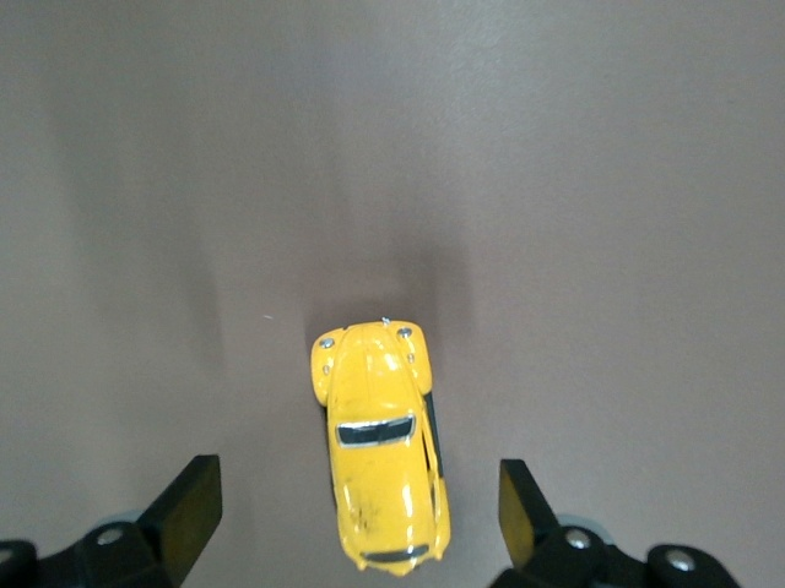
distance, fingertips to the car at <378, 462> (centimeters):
0.6
